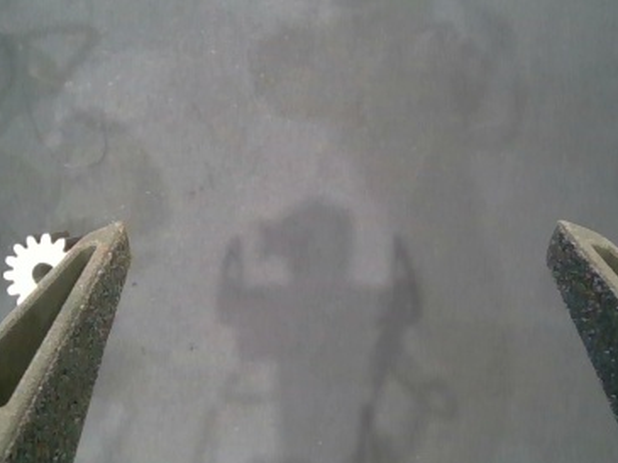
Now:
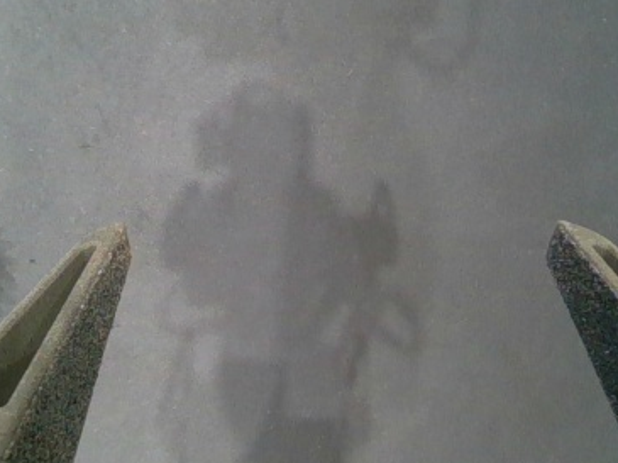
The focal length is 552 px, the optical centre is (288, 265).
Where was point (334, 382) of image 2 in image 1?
[382, 421]
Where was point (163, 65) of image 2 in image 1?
[262, 134]
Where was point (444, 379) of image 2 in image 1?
[484, 429]
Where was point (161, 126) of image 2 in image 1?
[255, 182]
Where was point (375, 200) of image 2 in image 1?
[429, 258]
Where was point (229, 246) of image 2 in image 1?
[300, 287]
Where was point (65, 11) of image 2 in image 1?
[191, 88]
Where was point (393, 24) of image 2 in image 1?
[452, 113]
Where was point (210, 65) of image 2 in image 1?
[300, 136]
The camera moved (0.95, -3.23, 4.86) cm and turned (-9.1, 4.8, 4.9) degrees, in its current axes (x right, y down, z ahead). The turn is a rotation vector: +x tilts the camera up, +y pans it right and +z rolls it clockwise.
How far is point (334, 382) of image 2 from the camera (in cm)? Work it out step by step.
In image 1: (382, 421)
Lens distortion: small
Corrected for the turn = (382, 421) rotated by (9.1, -4.8, -4.9) degrees = (342, 322)
Parallax in y = 322 − 382 = -60 px
Pixels from centre = 322 − 265 = 57 px
Depth = (focal length × move down − pixels from centre × move ahead) ÷ parallax = (552 × (-3.23) − 57 × 4.86) ÷ (-60) = (-1782.96 − 277.02) ÷ (-60) = -2059.98 ÷ (-60) = 34.3 cm
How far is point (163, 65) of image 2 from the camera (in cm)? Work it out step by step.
In image 1: (262, 134)
Lens distortion: small
Corrected for the turn = (262, 134) rotated by (9.1, -4.8, -4.9) degrees = (197, 40)
Parallax in x = 197 − 163 = 34 px
Pixels from centre = 197 − 288 = -91 px
Depth = (focal length × move right − pixels from centre × move ahead) ÷ parallax = (552 × 0.95 − (-91) × 4.86) ÷ 34 = (524.4 − (-442.26)) ÷ 34 = 966.66 ÷ 34 = 28.4 cm
